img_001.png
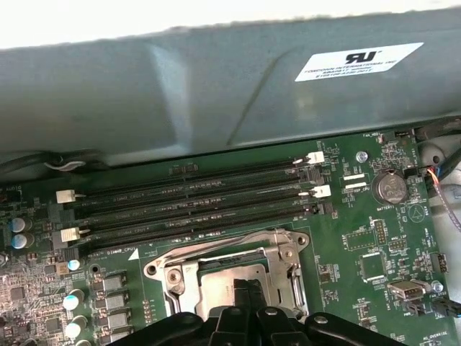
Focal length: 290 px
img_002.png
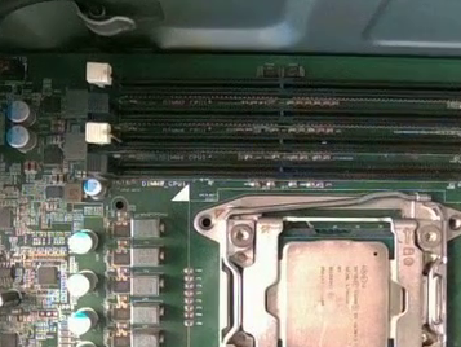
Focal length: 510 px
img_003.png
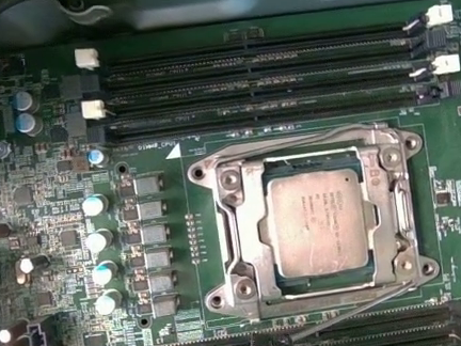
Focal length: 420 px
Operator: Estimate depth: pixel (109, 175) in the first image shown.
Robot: 0.171 metres
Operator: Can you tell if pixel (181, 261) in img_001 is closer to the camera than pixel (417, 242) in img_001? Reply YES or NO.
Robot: YES
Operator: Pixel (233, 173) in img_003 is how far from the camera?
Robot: 0.174 metres
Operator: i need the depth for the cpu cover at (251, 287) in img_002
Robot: 0.181 metres
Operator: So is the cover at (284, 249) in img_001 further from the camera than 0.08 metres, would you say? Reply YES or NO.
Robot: YES
